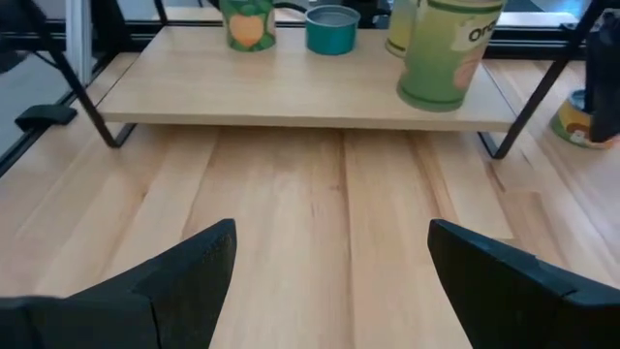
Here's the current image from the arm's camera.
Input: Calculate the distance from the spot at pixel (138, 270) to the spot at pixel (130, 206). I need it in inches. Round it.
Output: Approximately 10in.
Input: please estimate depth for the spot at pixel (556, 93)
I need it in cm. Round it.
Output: Looks like 40cm.
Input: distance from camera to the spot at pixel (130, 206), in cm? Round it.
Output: Somewhere near 28cm.
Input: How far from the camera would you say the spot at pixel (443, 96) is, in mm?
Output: Depth: 288mm.
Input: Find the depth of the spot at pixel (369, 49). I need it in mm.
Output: Somewhere near 388mm.
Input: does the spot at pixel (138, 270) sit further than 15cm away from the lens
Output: No
